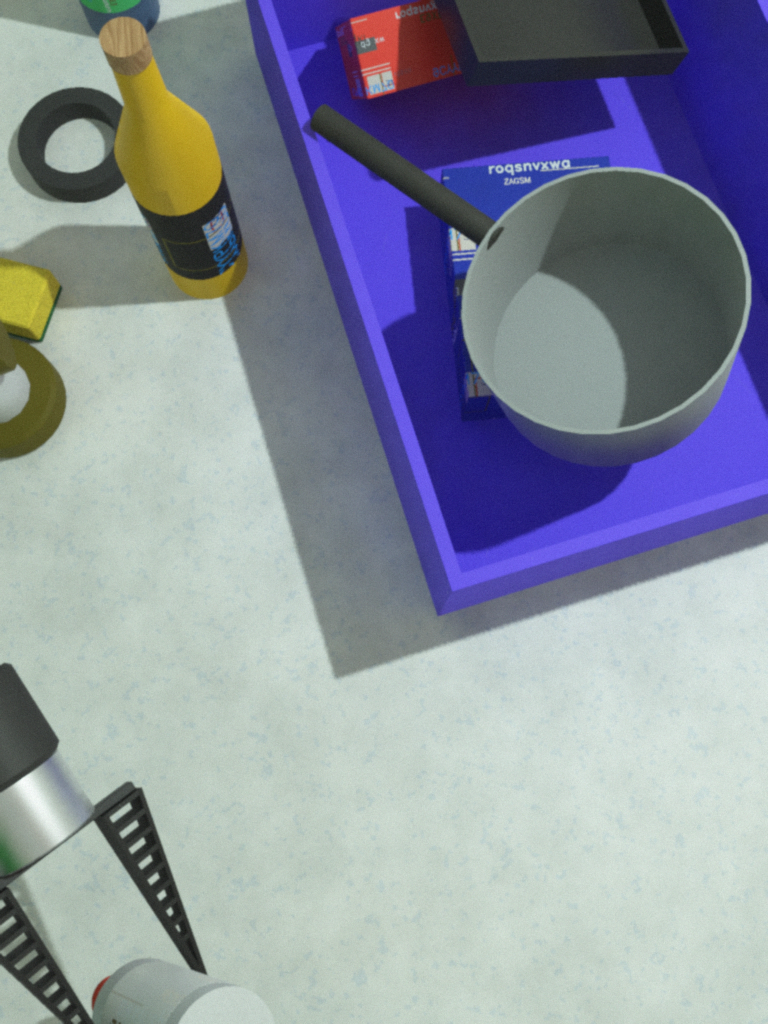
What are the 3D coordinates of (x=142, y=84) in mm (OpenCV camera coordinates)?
(-161, -286, 611)

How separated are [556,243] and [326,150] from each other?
283mm

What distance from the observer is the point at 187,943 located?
1.920 feet

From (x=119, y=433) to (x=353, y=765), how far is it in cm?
36.7

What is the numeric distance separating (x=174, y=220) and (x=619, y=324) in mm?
371

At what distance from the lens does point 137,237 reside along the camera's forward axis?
0.886 m

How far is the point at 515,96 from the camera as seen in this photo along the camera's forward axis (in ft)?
3.010

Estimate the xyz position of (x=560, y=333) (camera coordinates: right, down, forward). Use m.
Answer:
(0.148, -0.150, 0.767)

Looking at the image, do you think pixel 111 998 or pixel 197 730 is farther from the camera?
pixel 197 730

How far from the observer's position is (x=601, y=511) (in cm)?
82.6

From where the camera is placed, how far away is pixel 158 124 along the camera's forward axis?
649 millimetres

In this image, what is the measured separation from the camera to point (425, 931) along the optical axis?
752mm

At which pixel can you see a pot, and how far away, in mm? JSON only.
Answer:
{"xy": [590, 301], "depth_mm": 764}

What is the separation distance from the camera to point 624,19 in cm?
82.2

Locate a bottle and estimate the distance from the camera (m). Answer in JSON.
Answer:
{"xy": [173, 170], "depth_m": 0.679}

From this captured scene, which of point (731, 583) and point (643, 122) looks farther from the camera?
point (643, 122)

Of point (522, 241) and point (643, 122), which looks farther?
point (643, 122)

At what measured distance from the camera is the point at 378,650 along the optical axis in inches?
31.54

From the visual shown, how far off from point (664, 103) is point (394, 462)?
18.83 inches
